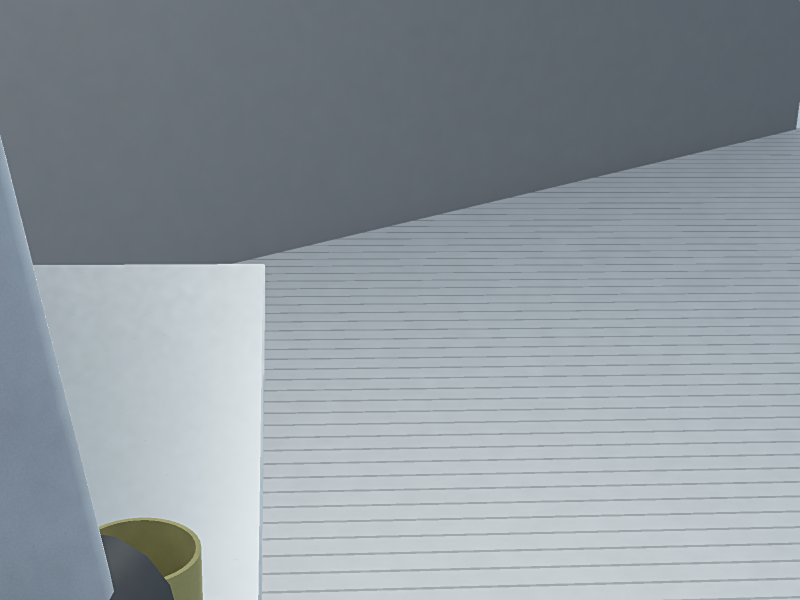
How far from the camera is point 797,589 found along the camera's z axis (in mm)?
2400

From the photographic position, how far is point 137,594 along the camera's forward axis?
608 mm

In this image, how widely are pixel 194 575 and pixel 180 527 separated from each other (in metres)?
0.041

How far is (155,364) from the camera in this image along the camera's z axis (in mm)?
1248

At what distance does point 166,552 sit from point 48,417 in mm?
301

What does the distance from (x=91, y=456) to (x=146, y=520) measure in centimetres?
26.7

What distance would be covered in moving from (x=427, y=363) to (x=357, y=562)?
86.9 centimetres

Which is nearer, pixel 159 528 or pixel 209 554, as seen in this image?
pixel 159 528

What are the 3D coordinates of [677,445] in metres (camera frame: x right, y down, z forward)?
(0.573, 0.300, 2.891)

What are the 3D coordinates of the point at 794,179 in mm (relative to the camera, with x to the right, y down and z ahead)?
(1336, -408, 4744)

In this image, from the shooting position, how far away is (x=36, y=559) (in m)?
0.561

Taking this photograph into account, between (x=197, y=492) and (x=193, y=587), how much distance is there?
246 millimetres

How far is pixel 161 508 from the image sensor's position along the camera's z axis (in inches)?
39.90

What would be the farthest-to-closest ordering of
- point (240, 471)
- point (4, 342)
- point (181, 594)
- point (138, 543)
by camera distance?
point (240, 471) → point (138, 543) → point (181, 594) → point (4, 342)

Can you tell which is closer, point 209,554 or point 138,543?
point 138,543

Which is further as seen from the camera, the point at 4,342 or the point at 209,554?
the point at 209,554

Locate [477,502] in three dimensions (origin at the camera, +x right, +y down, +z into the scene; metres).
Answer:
(0.147, 0.383, 2.650)

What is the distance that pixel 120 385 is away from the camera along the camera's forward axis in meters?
1.205

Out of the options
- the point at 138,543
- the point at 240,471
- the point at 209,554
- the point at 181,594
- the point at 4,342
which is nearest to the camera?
the point at 4,342

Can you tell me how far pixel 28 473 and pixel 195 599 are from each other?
0.882ft

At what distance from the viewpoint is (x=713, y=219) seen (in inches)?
169.71

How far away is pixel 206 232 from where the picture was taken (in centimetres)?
374.6

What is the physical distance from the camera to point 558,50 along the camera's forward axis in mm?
4409
